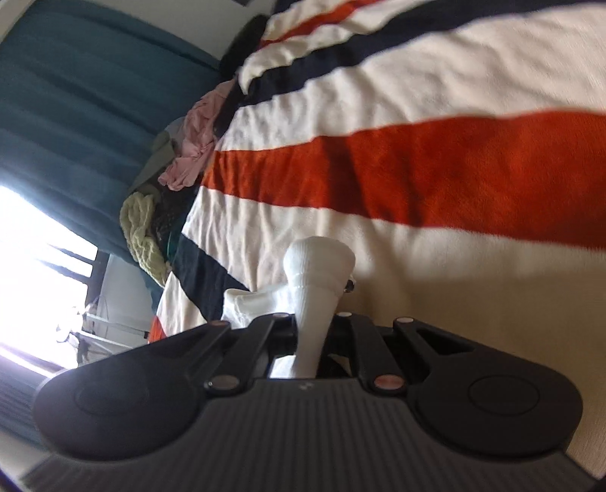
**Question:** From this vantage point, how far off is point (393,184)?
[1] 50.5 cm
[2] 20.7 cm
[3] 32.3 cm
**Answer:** [2] 20.7 cm

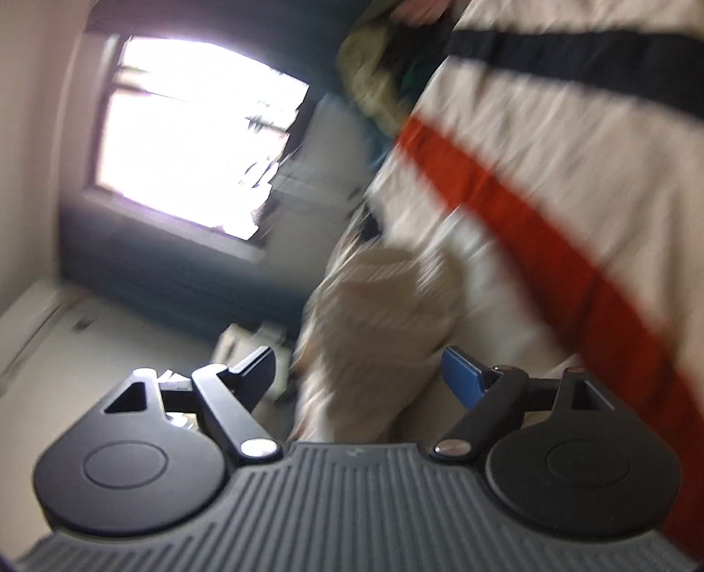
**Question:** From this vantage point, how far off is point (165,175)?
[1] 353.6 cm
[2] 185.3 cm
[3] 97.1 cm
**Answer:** [2] 185.3 cm

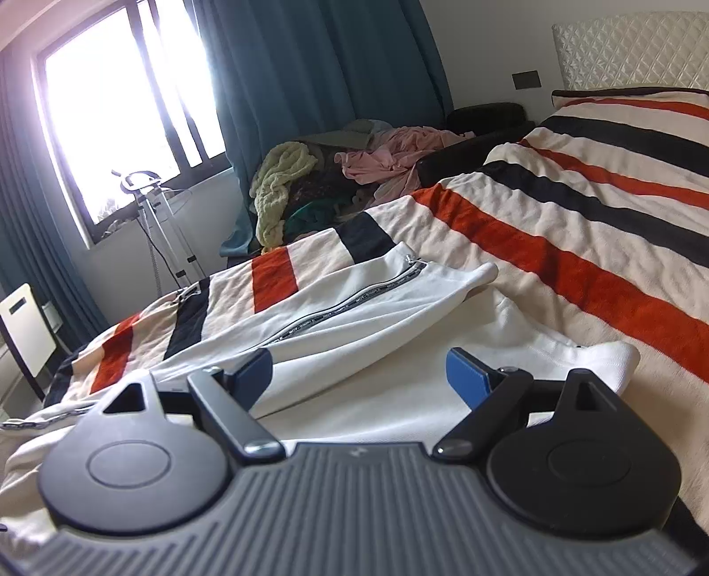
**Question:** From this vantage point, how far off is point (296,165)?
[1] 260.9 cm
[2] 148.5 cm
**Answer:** [2] 148.5 cm

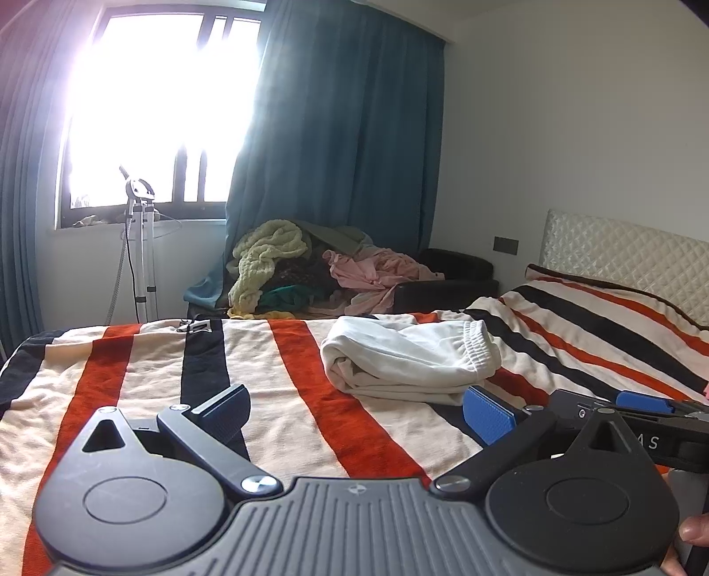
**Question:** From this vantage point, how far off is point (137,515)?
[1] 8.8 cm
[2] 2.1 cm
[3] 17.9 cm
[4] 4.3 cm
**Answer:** [4] 4.3 cm

